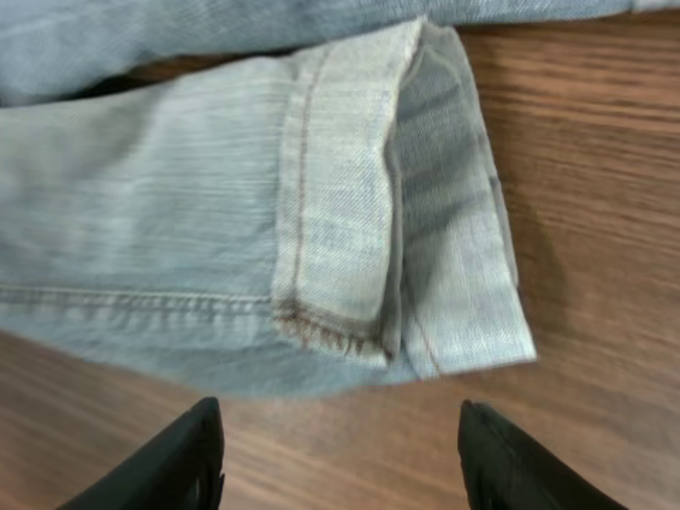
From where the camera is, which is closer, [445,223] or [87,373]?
[445,223]

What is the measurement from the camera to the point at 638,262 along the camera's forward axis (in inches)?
4.74

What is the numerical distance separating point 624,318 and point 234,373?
0.122m

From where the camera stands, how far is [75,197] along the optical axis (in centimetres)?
16.3

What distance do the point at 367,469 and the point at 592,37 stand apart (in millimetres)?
150

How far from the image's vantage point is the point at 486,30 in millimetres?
125

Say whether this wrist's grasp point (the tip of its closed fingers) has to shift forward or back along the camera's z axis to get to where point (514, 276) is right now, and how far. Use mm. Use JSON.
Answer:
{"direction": "forward", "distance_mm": 26}

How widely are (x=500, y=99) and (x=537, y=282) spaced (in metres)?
0.053

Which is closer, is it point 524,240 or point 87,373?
point 524,240

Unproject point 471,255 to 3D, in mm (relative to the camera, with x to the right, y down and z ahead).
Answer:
(36, 0, 125)

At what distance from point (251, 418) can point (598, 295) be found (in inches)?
5.03

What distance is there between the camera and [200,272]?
153 millimetres

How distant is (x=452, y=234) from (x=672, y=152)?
5.9cm

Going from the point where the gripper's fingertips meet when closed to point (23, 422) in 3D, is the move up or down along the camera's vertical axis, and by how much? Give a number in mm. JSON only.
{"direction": "down", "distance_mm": 48}

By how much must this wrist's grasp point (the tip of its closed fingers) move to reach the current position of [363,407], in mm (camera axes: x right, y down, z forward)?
(6, 18, 63)

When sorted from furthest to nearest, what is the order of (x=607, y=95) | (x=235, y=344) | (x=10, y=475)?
(x=10, y=475) > (x=235, y=344) > (x=607, y=95)

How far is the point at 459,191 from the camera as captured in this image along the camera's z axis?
127 millimetres

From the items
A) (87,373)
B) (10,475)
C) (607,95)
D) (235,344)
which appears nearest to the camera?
(607,95)

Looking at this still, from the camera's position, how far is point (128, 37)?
0.500 feet

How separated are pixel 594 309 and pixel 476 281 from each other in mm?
35

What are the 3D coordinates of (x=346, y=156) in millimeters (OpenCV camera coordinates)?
(2, -26, 121)

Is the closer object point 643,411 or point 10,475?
point 643,411

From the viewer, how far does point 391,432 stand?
0.155 meters

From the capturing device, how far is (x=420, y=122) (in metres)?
0.128

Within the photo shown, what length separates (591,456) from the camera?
0.132 meters

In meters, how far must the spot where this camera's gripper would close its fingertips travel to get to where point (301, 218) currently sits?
0.059

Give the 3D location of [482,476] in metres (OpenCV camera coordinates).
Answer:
(0.026, 0.040, 0.081)
